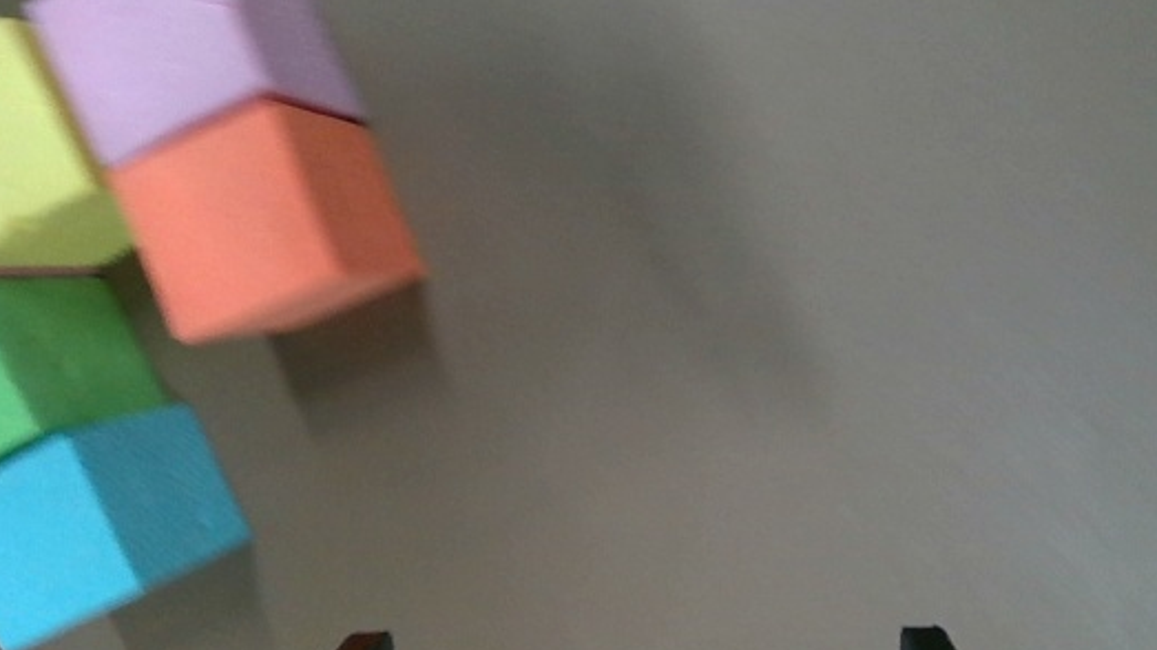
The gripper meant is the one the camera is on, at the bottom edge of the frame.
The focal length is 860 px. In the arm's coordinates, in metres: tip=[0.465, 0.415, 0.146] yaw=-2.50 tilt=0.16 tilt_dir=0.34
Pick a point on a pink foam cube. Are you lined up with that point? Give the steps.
Pink foam cube: pixel (182, 27)
Going straight down, the gripper lands at: (735, 467)
Error right in the picture ~ -0.167 m
Error up in the picture ~ 0.149 m
Picture right, in the arm's axes = (cos(yaw), sin(yaw)) = (cos(-2.50), sin(-2.50)) = (-0.801, -0.598)
Picture up, in the arm's axes = (-sin(yaw), cos(yaw)) = (0.598, -0.801)
Move = error right * picture right + error up * picture up = -0.167 * (-0.801, -0.598) + 0.149 * (0.598, -0.801) = (0.223, -0.019) m
Target = tip + move = (0.465, 0.415) + (0.223, -0.019) = (0.688, 0.396) m
Distance to move = sqrt(0.223**2 + (-0.019)**2) = 0.224 m
Lined up (within 0.02 m)? 0.224 >= 0.02, so no
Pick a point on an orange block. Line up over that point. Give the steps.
Orange block: pixel (266, 215)
Going straight down, the gripper lands at: (735, 467)
Error right in the picture ~ -0.140 m
Error up in the picture ~ 0.090 m
Picture right, in the arm's axes = (cos(yaw), sin(yaw)) = (cos(-2.50), sin(-2.50)) = (-0.801, -0.598)
Picture up, in the arm's axes = (-sin(yaw), cos(yaw)) = (0.598, -0.801)
Move = error right * picture right + error up * picture up = -0.140 * (-0.801, -0.598) + 0.090 * (0.598, -0.801) = (0.166, 0.012) m
Target = tip + move = (0.465, 0.415) + (0.166, 0.012) = (0.631, 0.427) m
Distance to move = sqrt(0.166**2 + 0.012**2) = 0.166 m
Already lined up (within 0.02 m)? 0.166 >= 0.02, so no
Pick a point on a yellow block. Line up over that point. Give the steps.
Yellow block: pixel (54, 211)
Going straight down, the gripper lands at: (735, 467)
Error right in the picture ~ -0.220 m
Error up in the picture ~ 0.093 m
Picture right, in the arm's axes = (cos(yaw), sin(yaw)) = (cos(-2.50), sin(-2.50)) = (-0.801, -0.598)
Picture up, in the arm's axes = (-sin(yaw), cos(yaw)) = (0.598, -0.801)
Move = error right * picture right + error up * picture up = -0.220 * (-0.801, -0.598) + 0.093 * (0.598, -0.801) = (0.232, 0.057) m
Target = tip + move = (0.465, 0.415) + (0.232, 0.057) = (0.697, 0.472) m
Distance to move = sqrt(0.232**2 + 0.057**2) = 0.239 m
Already lined up (within 0.02 m)? 0.239 >= 0.02, so no
